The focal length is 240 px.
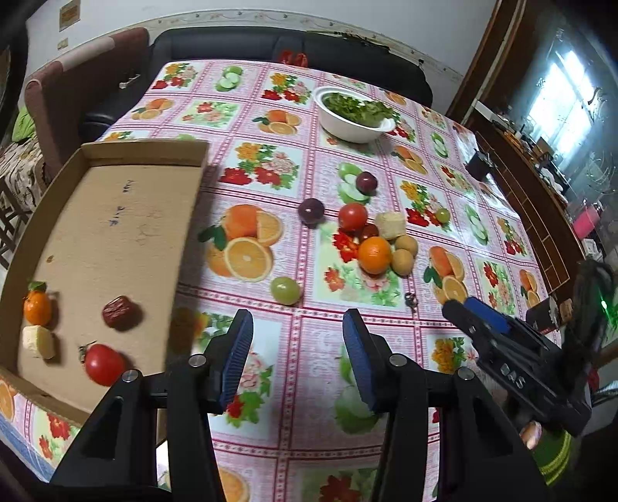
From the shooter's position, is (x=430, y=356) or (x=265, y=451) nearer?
(x=265, y=451)

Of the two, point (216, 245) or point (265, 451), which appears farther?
point (216, 245)

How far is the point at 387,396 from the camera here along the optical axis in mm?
63

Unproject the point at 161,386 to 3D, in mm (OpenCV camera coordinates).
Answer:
(-49, 48, 66)

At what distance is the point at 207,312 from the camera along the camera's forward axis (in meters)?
0.180

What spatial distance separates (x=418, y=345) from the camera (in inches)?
7.78

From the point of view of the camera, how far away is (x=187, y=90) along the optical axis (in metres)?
0.354

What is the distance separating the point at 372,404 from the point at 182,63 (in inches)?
24.41

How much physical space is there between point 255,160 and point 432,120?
49.4 centimetres

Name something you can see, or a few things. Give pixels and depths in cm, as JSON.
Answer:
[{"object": "cardboard tray", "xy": [154, 238], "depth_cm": 19.9}]

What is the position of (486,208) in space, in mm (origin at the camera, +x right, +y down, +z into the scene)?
(381, -90, 362)

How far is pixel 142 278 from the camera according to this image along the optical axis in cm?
17.6

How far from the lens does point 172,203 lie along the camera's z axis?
0.225 metres

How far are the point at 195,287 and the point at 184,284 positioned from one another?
11 mm

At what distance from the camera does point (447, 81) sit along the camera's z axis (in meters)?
1.074

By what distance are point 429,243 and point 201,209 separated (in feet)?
0.912

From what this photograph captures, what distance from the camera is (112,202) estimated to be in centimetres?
20.7

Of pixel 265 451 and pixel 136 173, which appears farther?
pixel 136 173
